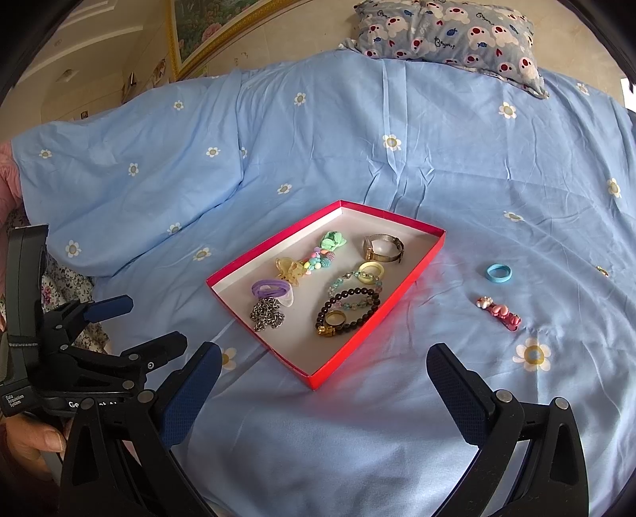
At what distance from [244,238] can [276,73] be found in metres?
0.66

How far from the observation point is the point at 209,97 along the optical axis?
0.72m

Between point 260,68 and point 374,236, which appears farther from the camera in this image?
point 260,68

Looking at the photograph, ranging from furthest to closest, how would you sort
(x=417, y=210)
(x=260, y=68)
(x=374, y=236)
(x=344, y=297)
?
1. (x=260, y=68)
2. (x=417, y=210)
3. (x=374, y=236)
4. (x=344, y=297)

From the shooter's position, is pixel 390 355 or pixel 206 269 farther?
pixel 206 269

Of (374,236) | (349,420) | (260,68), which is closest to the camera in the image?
(349,420)

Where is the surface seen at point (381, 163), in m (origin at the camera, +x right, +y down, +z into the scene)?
(0.141, -0.263, 0.537)

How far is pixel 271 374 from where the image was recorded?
0.22 meters

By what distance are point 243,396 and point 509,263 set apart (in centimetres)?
36.4

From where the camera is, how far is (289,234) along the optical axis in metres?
0.39

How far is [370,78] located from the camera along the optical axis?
19.08 inches

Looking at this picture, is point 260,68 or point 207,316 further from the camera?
point 260,68

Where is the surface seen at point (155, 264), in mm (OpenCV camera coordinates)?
(-407, -21, 494)

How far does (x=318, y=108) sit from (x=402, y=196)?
1.185 ft

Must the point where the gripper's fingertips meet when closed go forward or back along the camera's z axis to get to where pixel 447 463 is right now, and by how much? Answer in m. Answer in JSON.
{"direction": "back", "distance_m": 0.018}

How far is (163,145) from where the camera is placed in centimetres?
62.9

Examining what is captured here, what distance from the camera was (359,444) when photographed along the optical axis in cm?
14.3

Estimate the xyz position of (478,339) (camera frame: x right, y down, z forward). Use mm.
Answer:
(154, 66, 200)

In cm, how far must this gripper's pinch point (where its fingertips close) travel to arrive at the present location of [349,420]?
8.8

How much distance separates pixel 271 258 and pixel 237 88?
0.86 metres

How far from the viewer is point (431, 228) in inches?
13.69

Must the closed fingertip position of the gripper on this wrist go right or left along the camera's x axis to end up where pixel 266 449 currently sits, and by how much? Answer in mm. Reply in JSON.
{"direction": "left", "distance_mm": 46}

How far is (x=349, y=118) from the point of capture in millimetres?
543

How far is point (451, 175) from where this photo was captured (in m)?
0.47

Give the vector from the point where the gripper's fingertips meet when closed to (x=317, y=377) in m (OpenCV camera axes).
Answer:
(-0.006, 0.050, 0.061)

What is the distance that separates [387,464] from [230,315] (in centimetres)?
24.8

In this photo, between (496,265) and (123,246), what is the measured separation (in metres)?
0.83
